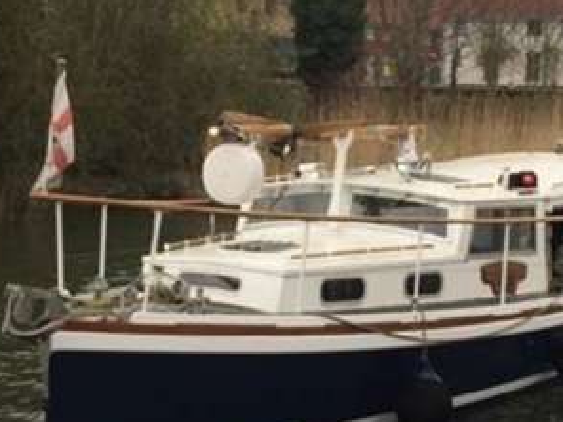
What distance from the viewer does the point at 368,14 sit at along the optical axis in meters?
51.9

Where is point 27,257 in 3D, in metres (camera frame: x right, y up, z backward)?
(-4.08, -0.75, -20.82)

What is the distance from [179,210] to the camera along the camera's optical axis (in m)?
9.67

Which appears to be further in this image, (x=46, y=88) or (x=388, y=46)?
(x=388, y=46)

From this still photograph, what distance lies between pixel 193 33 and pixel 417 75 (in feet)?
65.6

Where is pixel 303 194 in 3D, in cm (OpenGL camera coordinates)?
(22, 16, -1281)

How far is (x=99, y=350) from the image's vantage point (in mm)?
9060

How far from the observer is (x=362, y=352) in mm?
10598

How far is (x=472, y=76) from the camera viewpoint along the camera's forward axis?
223ft

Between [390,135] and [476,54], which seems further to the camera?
[476,54]

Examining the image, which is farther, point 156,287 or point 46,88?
point 46,88

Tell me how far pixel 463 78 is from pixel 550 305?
5658cm

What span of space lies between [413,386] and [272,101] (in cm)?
2216

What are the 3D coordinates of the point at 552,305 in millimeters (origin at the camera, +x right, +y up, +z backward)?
(2619, -910, -12437)

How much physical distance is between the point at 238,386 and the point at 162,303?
39.3 inches

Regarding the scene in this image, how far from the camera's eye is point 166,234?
23.9 m

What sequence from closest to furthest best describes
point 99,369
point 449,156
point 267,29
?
point 99,369 < point 449,156 < point 267,29

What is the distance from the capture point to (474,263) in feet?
39.0

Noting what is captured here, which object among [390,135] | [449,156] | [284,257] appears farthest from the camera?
[449,156]

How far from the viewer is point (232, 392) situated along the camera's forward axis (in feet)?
32.2

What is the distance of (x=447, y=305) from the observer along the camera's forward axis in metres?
11.6

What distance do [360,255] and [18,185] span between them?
55.2 ft

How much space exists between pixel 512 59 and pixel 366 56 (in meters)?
6.28
